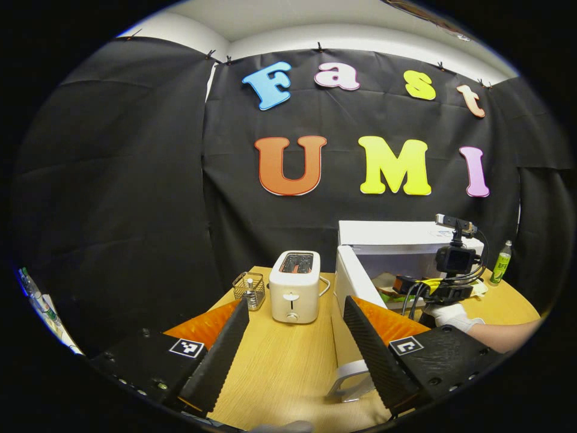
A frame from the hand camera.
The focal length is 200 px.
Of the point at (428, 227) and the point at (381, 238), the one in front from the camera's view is the point at (381, 238).
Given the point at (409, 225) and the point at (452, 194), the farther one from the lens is the point at (452, 194).
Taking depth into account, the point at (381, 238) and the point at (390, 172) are 45.9 centimetres apart.
